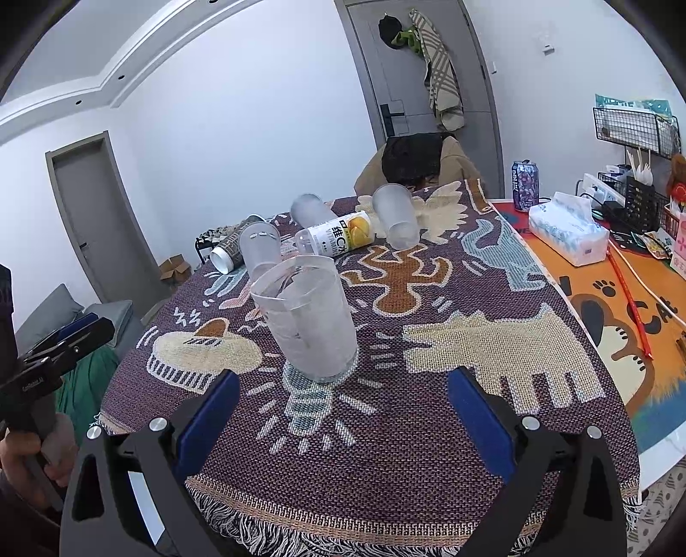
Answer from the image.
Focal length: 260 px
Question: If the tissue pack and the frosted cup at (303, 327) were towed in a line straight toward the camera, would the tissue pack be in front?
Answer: No.

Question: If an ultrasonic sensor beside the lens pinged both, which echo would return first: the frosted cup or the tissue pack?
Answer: The frosted cup.

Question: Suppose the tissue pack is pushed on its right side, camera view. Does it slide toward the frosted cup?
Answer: Yes.

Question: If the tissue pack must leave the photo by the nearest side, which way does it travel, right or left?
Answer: Right.

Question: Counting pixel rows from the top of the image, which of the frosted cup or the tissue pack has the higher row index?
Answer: The frosted cup.

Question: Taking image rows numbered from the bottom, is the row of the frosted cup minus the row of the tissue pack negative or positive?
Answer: Negative.

